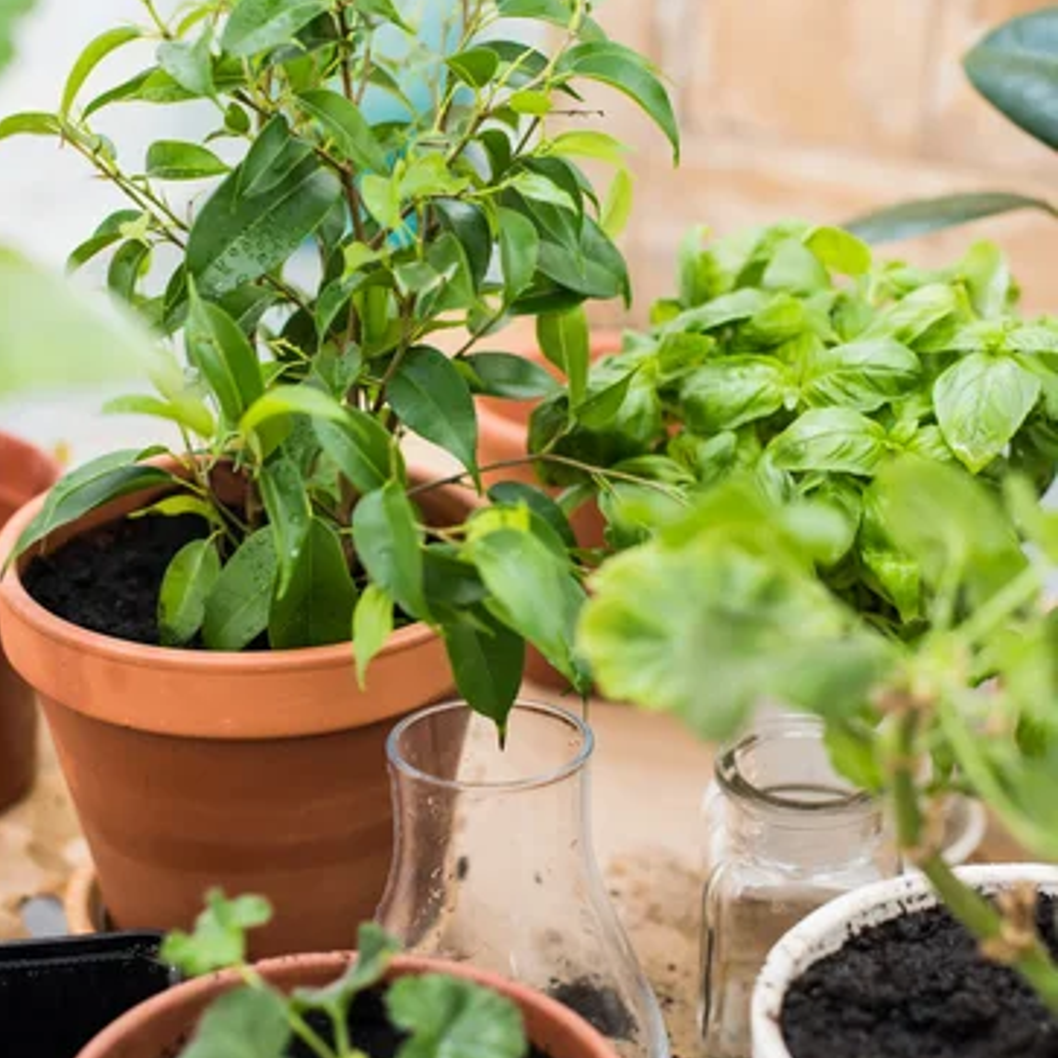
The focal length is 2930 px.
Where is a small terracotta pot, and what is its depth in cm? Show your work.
Pixel: (222, 762)
Opposite edges: (1, 633), (392, 849)
Size in pixels = √((392 − 1)² + (849 − 633)²) = 447 px
Actual size ≈ 15.3 cm
Depth = focal length × actual size ÷ size in pixels = 2930 × 15.3 ÷ 447 = 100.3 cm
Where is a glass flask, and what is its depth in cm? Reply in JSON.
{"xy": [514, 870], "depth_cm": 96.7}
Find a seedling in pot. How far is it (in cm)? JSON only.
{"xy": [362, 243], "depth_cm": 95.1}
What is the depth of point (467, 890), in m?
0.969
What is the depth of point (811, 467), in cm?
100.5
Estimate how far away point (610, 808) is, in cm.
119.5
